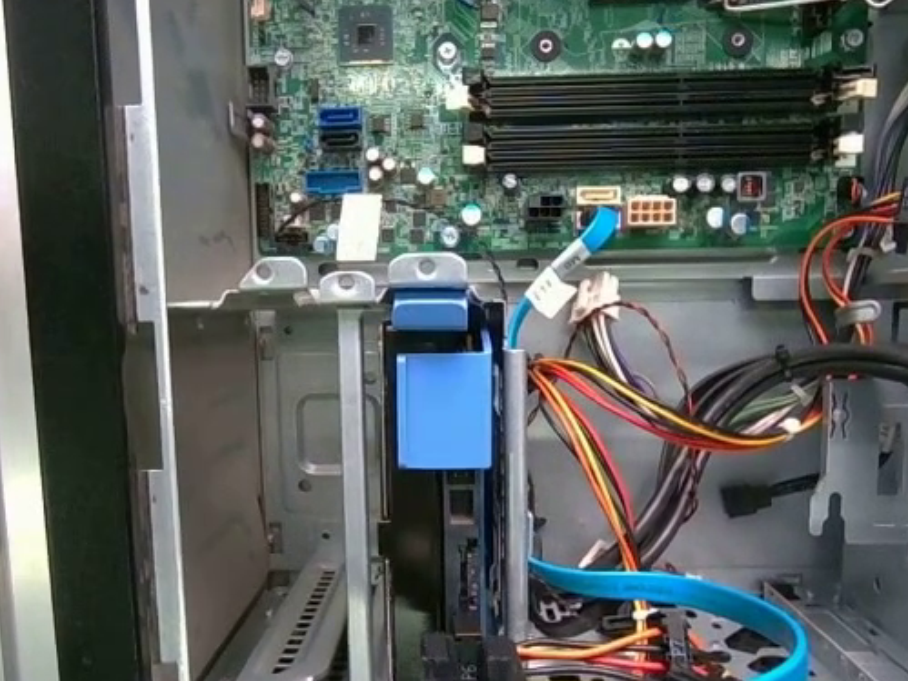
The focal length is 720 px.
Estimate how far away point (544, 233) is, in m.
0.29
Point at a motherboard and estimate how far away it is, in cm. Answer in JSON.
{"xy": [508, 90], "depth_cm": 27.9}
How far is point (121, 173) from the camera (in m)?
0.15
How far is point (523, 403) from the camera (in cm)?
17.0
